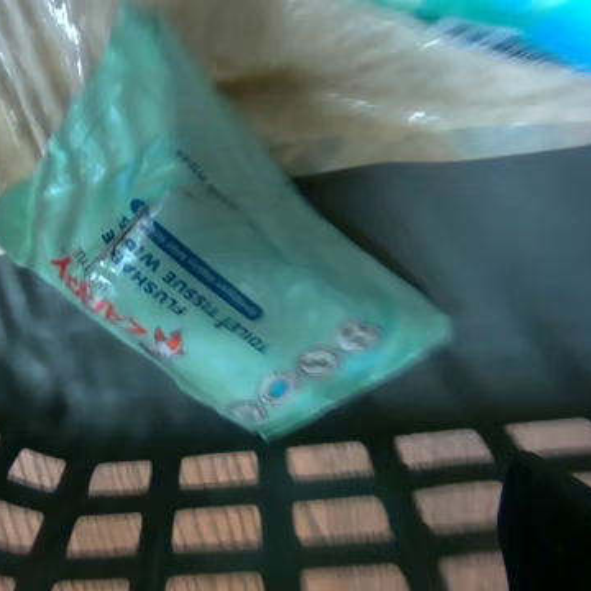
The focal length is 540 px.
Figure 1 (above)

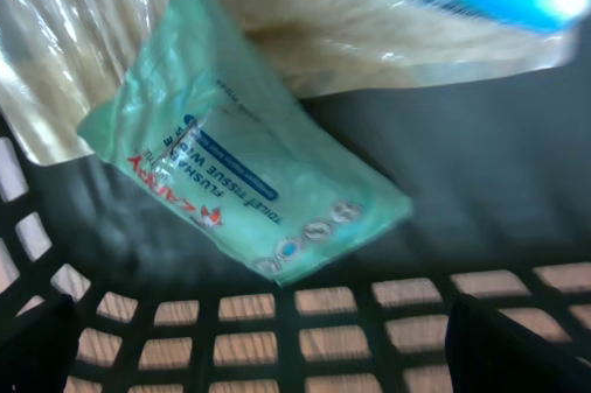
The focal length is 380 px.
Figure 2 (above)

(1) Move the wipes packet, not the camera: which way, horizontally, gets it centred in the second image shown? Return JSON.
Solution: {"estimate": "right"}
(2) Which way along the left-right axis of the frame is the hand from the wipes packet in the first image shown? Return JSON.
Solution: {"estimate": "right"}
